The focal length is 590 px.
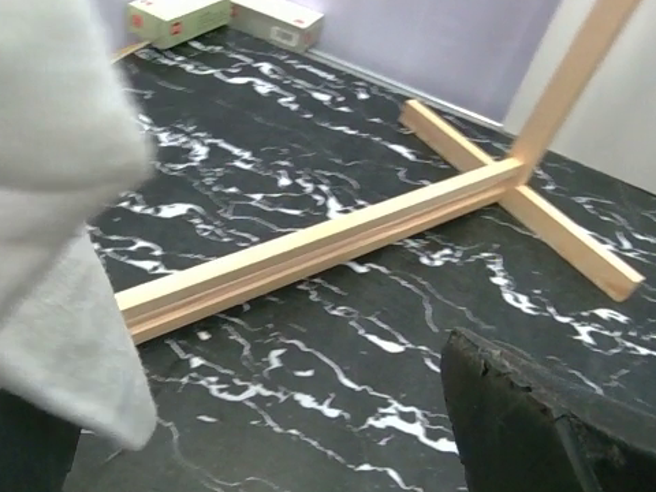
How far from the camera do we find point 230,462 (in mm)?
315

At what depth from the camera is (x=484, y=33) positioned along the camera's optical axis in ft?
2.22

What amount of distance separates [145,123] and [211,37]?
7.75 inches

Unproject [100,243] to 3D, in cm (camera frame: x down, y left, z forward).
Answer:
(-0.2, 16.3, 40.8)

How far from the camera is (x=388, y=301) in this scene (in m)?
0.43

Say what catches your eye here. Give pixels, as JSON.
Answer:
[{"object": "grey-white sock", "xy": [7, 179]}]

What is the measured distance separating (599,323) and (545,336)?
5.5cm

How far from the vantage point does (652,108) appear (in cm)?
60.0

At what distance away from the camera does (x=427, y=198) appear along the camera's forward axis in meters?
0.46

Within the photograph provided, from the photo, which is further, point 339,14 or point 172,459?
point 339,14

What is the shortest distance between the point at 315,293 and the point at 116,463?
0.18 meters

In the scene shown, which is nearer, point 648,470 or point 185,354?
point 648,470

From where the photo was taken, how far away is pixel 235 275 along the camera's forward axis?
370 mm

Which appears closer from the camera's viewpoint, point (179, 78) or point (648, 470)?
point (648, 470)

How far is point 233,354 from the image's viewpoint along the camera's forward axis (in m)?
0.37

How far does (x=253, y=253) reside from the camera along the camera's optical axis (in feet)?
1.22

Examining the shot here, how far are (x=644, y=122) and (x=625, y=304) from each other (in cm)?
21.5

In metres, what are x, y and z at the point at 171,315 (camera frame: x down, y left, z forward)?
(0.042, 0.097, 0.355)
